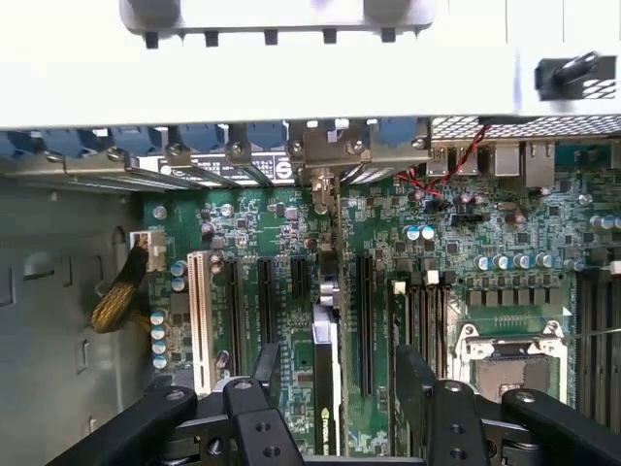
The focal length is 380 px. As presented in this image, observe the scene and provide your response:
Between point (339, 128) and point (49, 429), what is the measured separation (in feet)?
0.550

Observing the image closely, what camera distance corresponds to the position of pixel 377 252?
240mm

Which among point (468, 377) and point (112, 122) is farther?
point (468, 377)

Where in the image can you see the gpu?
(326,387)

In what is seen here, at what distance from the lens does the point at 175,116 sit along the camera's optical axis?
3.36 inches

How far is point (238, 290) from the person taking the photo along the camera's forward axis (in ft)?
0.778

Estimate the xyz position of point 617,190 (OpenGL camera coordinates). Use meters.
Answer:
(0.198, 0.030, -0.243)

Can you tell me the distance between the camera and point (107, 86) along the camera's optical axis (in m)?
0.084

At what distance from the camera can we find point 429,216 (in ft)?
0.788

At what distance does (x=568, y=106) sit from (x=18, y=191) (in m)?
0.180

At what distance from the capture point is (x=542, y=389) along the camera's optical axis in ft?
0.808

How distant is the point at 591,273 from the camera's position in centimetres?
24.0

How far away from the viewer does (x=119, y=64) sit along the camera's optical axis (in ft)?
0.272

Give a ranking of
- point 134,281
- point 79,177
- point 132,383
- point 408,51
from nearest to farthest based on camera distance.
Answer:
point 408,51 → point 79,177 → point 134,281 → point 132,383

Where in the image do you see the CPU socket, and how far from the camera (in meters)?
(505, 354), 0.244 meters

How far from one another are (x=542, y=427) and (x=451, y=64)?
8.6cm

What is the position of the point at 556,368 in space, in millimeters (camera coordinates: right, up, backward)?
(162, -86, -248)

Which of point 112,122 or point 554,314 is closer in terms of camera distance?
point 112,122

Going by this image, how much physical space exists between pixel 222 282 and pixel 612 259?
247 millimetres
